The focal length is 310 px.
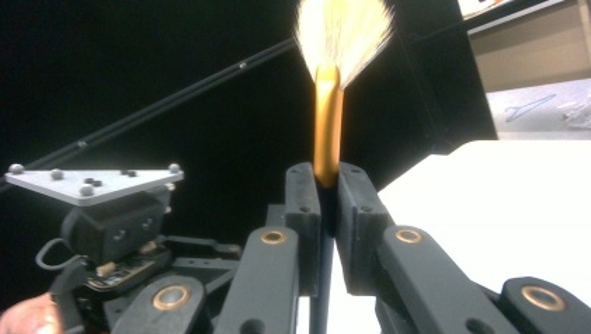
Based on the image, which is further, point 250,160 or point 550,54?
point 550,54

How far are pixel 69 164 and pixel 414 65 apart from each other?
4.427 feet

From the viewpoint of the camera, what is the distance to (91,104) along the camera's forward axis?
986mm

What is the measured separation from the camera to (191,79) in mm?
1099

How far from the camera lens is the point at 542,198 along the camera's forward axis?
0.344 metres

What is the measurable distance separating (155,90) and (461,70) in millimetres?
1156

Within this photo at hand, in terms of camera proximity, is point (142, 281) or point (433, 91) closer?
point (142, 281)

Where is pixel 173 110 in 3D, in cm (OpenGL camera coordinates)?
(-43.6, 20.3, -108.4)

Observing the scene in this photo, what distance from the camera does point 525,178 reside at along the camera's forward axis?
0.389 metres

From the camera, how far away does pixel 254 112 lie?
1186 millimetres

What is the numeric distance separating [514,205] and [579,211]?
0.187ft

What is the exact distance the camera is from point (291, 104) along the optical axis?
1.235 metres

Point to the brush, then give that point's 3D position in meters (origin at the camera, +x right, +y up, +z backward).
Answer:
[327, 125], at (0.010, 0.013, -0.094)

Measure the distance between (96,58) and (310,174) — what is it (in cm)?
114.7

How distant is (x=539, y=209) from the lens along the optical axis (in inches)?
13.01

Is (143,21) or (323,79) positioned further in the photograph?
(143,21)

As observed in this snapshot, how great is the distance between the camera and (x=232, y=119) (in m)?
1.158

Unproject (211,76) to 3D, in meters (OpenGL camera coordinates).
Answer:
(-0.311, 0.334, -1.121)
